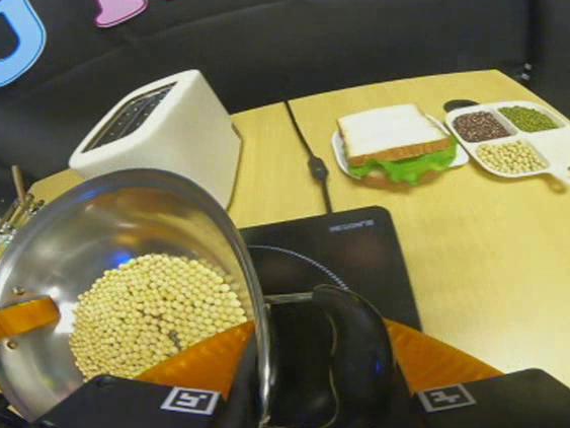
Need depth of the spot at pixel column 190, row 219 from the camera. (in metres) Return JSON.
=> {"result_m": 0.191}
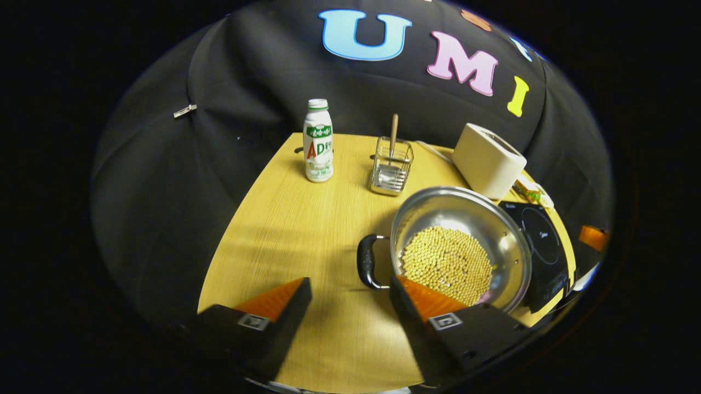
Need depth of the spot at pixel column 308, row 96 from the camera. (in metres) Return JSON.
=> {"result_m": 0.498}
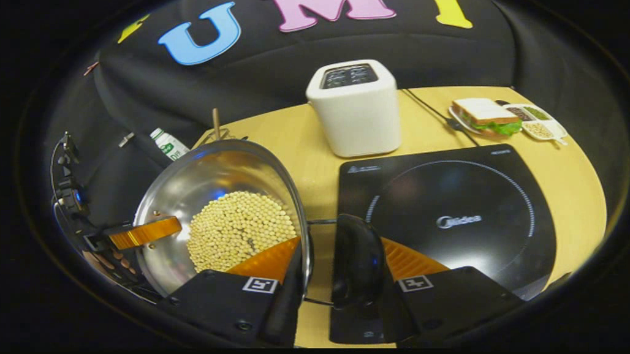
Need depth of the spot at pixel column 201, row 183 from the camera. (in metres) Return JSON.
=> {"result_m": 0.222}
